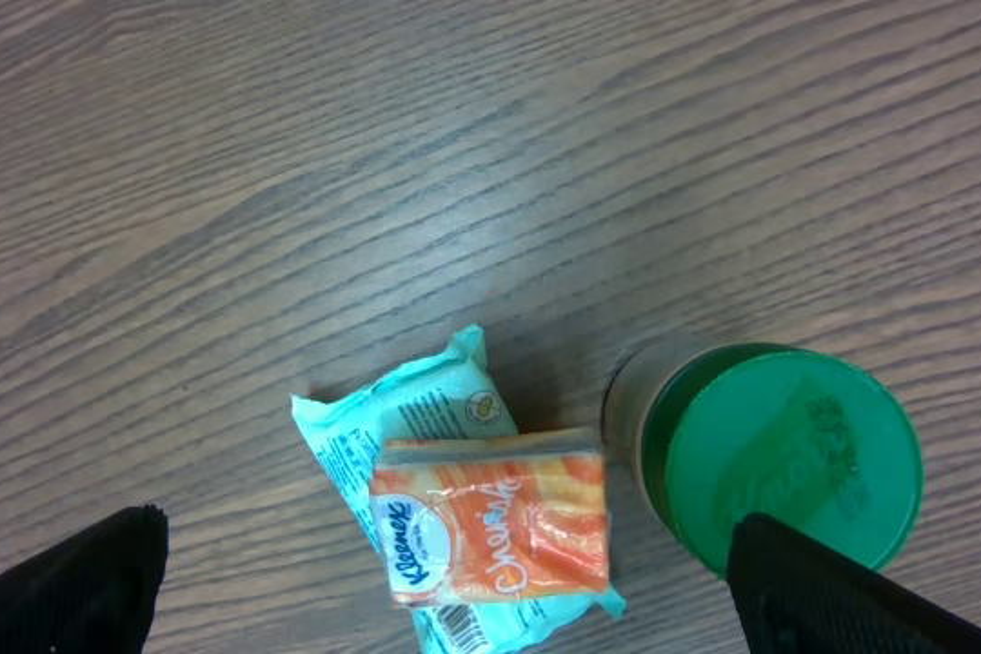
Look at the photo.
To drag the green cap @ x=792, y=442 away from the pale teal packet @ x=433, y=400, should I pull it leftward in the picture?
No

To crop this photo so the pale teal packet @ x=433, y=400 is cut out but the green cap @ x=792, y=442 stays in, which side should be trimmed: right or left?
Left

